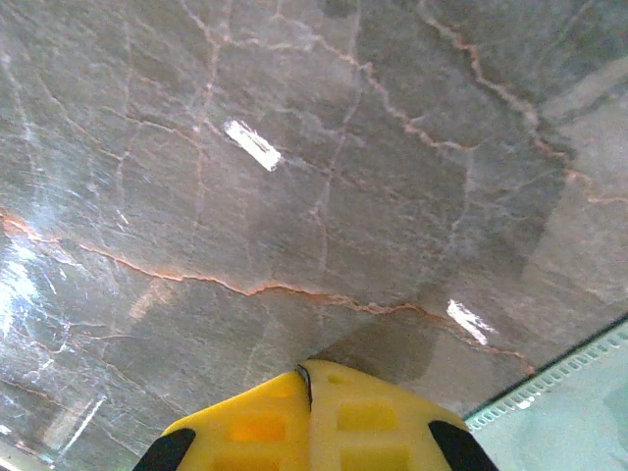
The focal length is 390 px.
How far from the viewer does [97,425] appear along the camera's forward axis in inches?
5.12

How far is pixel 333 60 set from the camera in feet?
0.18

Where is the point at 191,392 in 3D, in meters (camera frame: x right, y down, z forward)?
(-0.032, 0.043, 0.106)

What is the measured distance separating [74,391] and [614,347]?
0.465ft

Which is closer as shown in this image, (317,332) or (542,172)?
(542,172)

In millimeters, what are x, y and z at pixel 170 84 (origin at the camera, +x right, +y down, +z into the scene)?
(-22, -24, 61)

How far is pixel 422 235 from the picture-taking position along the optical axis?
65mm

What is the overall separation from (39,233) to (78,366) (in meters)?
0.05

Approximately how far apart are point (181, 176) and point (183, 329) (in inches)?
1.61

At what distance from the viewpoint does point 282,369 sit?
9.2 centimetres

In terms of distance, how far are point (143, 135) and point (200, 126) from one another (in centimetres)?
1.1

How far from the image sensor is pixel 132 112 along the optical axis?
65 millimetres

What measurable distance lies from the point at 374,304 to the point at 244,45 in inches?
1.98

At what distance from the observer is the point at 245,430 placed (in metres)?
0.07

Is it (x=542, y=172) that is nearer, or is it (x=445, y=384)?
(x=542, y=172)

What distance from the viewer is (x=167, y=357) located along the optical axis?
0.10 meters

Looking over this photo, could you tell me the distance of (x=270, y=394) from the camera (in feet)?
0.24

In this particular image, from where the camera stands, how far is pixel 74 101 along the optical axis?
0.217 ft

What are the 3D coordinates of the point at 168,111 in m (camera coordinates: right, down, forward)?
(-0.023, -0.021, 0.063)

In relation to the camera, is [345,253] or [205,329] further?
[205,329]

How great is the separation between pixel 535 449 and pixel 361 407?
50 millimetres
